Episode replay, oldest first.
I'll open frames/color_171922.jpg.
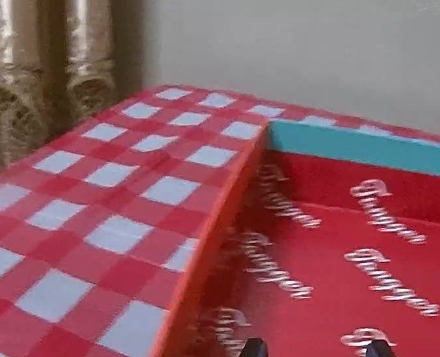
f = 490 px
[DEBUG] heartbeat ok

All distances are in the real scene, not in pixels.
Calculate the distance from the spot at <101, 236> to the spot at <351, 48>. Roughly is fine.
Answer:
35 cm.
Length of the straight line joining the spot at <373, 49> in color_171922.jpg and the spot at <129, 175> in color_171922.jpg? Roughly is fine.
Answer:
30 cm.
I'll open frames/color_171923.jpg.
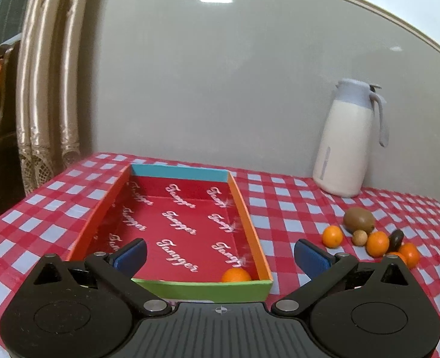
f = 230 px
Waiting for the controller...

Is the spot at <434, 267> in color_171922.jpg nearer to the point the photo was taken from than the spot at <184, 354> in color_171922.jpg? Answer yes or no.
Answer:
No.
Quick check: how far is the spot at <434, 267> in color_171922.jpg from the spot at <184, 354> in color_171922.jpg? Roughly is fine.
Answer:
17 cm.
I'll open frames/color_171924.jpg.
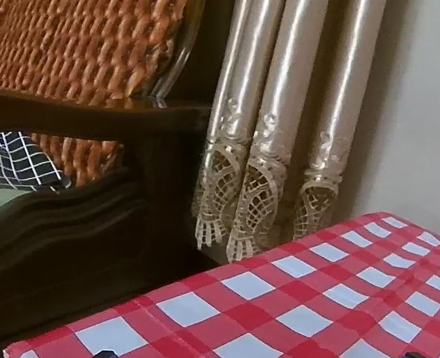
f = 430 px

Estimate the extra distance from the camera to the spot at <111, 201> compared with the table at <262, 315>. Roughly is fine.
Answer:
40 cm.
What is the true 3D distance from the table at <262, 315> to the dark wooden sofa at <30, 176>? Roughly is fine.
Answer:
60 cm.
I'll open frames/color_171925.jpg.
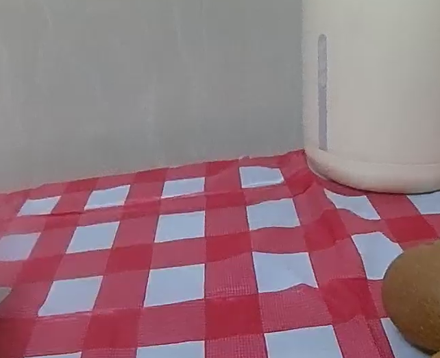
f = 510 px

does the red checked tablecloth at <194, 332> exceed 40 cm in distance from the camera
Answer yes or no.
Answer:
No.
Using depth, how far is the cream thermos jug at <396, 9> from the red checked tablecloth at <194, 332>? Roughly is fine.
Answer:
21 cm.
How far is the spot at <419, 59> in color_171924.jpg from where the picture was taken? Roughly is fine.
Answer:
58 cm.
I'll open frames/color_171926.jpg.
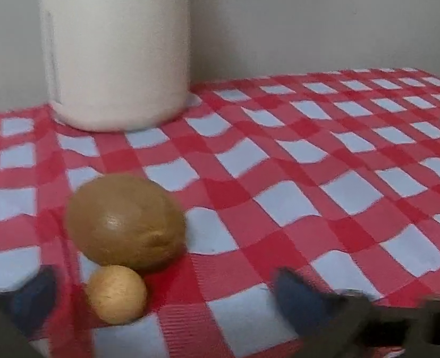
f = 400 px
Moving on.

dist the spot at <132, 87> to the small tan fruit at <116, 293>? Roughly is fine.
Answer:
19 cm.
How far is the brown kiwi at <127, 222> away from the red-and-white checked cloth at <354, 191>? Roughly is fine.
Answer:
15 cm.
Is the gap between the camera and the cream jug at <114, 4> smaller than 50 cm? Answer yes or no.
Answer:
Yes.
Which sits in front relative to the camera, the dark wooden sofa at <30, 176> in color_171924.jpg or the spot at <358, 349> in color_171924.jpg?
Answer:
The spot at <358, 349> in color_171924.jpg.
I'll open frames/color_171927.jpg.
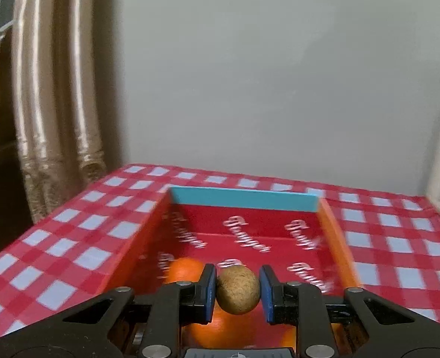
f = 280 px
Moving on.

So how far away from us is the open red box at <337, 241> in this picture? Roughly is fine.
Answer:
21 cm.
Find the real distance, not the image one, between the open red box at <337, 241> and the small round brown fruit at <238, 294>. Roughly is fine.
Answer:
13 cm.
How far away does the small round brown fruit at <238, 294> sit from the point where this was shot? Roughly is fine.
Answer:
12 cm.
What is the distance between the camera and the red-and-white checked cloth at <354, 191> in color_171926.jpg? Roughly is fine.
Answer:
25 cm.
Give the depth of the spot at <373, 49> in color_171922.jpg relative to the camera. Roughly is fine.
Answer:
49 cm.
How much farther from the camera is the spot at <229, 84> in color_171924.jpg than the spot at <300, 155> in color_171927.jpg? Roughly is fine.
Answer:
13 cm.
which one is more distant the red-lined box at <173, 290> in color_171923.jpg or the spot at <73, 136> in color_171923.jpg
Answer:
The spot at <73, 136> in color_171923.jpg.
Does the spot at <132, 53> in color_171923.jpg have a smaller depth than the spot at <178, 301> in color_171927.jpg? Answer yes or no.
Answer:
No.
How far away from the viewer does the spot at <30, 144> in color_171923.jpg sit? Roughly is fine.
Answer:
44 cm.
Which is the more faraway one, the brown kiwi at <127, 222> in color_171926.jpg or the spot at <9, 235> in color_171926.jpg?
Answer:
The spot at <9, 235> in color_171926.jpg.
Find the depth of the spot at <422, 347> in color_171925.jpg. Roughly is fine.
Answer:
17 cm.
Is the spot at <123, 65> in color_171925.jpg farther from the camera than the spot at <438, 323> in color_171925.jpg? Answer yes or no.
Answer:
Yes.
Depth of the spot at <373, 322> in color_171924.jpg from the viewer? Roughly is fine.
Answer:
30 cm.
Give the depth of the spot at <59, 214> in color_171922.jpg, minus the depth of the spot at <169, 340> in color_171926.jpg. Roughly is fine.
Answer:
16 cm.
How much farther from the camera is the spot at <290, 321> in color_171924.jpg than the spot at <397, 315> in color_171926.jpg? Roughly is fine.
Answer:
20 cm.
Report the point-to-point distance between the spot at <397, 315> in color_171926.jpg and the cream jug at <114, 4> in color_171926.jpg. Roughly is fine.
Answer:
26 cm.
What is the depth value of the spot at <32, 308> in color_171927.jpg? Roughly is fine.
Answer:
19 cm.
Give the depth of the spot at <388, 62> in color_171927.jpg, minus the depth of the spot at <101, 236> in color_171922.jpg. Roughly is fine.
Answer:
10 cm.
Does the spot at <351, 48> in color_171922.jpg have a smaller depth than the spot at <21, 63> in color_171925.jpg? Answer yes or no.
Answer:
No.
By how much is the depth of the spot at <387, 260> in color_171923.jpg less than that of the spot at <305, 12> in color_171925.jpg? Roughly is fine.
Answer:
24 cm.
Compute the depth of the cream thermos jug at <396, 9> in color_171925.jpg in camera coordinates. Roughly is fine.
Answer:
27 cm.
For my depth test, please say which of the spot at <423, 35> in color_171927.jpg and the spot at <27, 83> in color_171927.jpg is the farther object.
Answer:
The spot at <27, 83> in color_171927.jpg.
